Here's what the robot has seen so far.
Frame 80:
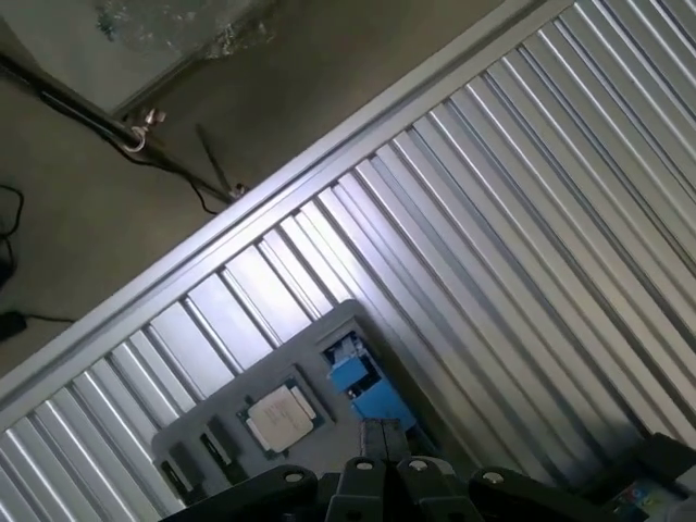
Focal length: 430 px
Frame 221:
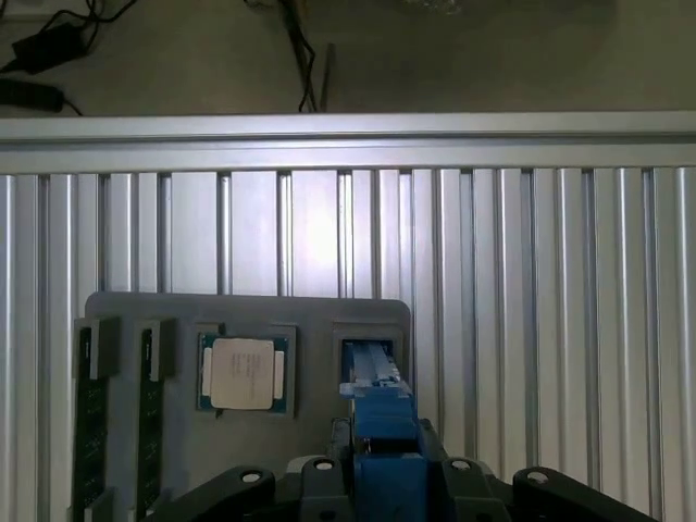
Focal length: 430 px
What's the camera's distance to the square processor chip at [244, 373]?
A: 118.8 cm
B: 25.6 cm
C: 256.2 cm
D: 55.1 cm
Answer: B
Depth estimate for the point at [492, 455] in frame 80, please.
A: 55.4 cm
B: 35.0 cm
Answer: B
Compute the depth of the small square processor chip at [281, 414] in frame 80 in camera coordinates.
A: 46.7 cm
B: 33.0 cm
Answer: B
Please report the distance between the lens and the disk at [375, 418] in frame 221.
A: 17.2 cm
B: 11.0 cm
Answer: B
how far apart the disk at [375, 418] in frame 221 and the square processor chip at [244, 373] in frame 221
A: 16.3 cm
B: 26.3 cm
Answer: A
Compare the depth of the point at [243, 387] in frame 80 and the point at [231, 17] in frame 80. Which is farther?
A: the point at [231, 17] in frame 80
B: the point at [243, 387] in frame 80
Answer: A
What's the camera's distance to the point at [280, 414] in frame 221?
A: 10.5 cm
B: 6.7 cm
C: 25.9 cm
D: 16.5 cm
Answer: C
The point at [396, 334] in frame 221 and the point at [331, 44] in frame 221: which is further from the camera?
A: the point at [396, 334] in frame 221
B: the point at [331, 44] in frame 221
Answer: B
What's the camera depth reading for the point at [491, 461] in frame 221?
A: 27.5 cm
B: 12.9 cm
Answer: A
